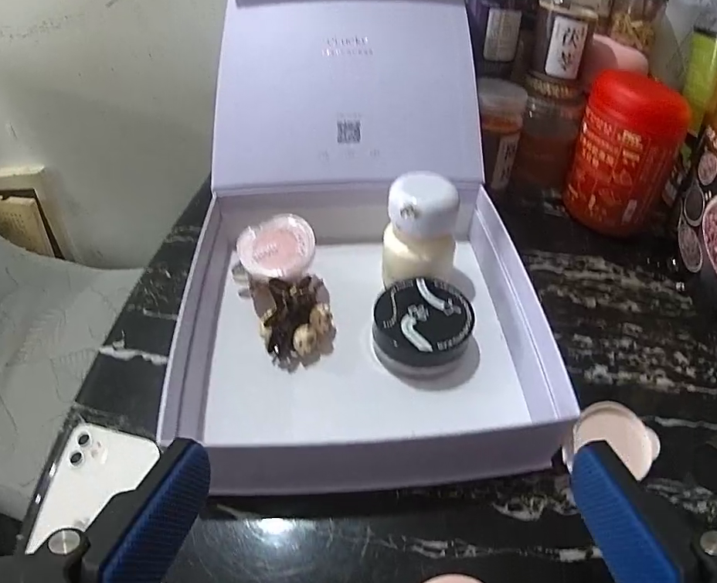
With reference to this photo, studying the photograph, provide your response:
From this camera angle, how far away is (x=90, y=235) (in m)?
0.83

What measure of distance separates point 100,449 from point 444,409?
0.23 metres

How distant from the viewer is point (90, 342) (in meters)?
0.69

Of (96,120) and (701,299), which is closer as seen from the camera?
(701,299)

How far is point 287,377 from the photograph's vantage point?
31.3cm

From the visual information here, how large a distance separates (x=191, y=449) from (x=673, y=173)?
1.905ft

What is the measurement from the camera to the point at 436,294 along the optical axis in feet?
1.06

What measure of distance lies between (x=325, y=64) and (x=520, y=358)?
28.8 cm

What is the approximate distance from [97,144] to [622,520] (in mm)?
835

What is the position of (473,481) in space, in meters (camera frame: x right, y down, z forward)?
(0.068, 0.114, 0.263)

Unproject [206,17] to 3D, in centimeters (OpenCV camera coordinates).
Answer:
(-20.5, -36.0, 52.8)

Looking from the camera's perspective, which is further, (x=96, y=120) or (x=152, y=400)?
(x=96, y=120)

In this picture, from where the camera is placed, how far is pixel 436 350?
0.950 feet

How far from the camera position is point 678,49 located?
1.359 feet

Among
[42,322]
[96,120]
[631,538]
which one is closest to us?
[631,538]

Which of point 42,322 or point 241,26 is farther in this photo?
point 42,322

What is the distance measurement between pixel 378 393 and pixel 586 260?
246 millimetres

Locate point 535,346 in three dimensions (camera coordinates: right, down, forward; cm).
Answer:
(11.3, 3.5, 28.7)

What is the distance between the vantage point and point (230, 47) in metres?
0.38

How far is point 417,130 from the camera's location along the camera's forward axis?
0.38 metres

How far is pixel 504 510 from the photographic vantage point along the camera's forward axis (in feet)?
0.81

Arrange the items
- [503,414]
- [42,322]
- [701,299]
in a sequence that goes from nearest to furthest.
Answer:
[503,414], [701,299], [42,322]

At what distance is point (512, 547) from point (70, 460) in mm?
279
